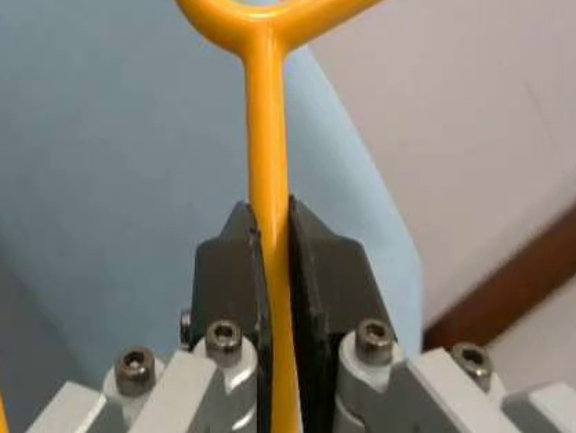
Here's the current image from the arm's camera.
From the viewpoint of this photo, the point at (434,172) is 63.5 cm away.
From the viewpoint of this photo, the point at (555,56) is 60.6 cm away.
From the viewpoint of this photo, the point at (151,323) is 50.4 cm away.
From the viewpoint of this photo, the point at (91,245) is 48.6 cm away.
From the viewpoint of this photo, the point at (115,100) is 46.6 cm away.
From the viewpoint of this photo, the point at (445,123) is 62.4 cm away.
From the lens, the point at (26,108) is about 46.1 cm away.
